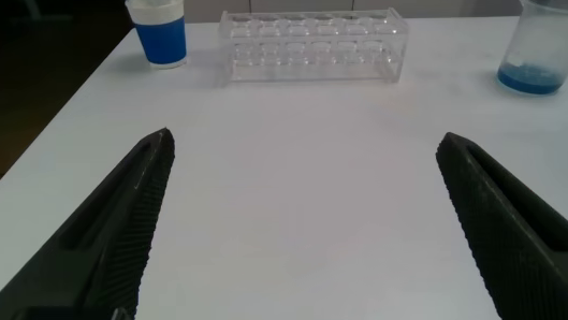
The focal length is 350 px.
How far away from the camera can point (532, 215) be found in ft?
0.281

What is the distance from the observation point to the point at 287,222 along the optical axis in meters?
0.289

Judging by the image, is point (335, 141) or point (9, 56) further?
point (9, 56)

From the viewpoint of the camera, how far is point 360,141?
0.371 meters

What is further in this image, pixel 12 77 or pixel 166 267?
pixel 12 77

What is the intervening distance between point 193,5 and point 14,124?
1237mm

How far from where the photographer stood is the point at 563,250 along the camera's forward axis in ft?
0.253

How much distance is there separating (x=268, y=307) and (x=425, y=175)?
19.3 centimetres

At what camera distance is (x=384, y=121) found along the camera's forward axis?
1.311 feet

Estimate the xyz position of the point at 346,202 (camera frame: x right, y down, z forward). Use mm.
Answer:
(54, 37, 306)

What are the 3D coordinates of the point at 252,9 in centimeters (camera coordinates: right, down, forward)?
(-12.1, -58.5, 133.2)

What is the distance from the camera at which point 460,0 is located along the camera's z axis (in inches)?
42.83

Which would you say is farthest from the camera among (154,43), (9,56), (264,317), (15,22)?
(15,22)

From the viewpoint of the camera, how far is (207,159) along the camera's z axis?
35.0 cm

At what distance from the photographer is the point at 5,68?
219.5cm

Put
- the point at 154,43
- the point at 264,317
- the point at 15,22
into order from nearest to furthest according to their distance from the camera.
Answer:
the point at 264,317 → the point at 154,43 → the point at 15,22

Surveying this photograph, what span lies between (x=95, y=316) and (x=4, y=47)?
3.213m

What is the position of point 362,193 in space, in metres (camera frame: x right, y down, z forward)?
(0.070, 0.030, 0.313)

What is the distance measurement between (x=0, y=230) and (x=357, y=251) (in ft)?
0.960

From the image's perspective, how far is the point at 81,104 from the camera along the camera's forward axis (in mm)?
429

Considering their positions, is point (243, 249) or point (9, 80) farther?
point (9, 80)

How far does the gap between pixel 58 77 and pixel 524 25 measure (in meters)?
2.400

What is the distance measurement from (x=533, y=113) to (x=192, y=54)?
18.38 inches
